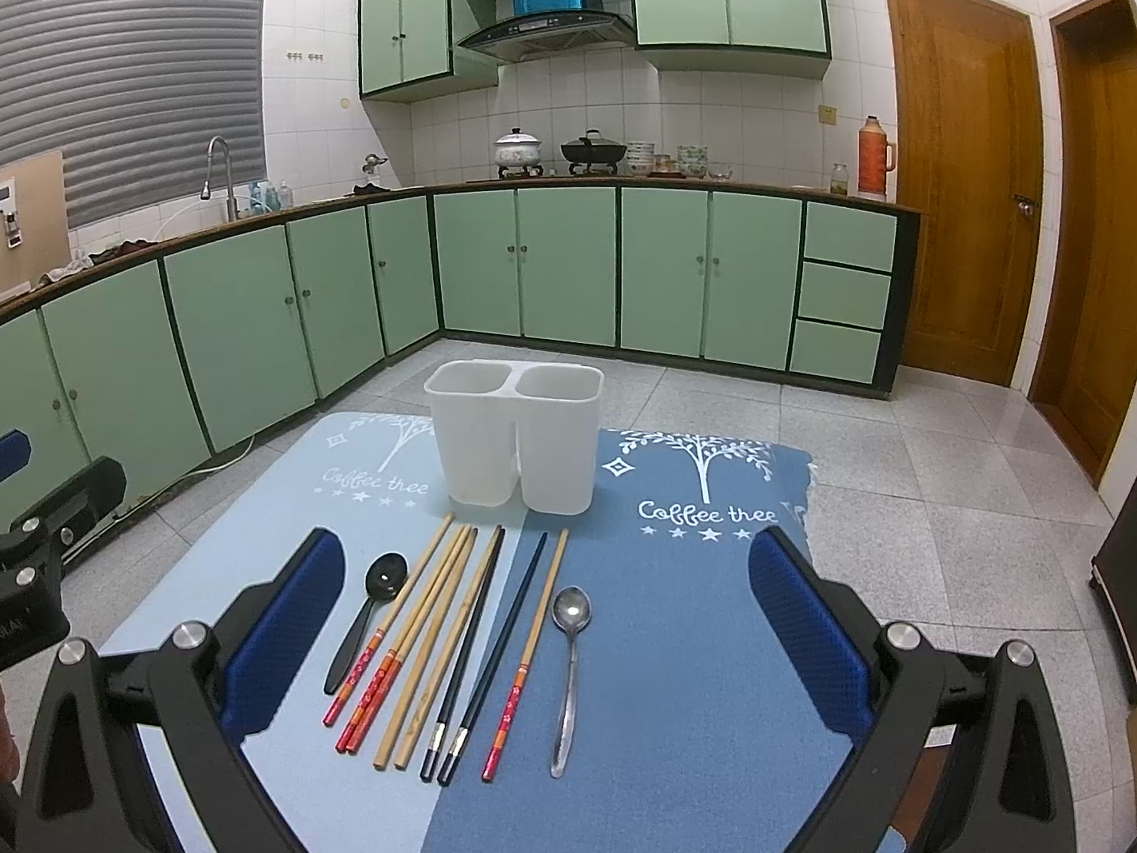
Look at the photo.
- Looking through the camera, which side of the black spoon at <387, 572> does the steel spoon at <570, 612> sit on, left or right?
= right
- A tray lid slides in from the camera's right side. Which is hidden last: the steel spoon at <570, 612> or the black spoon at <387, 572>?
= the black spoon
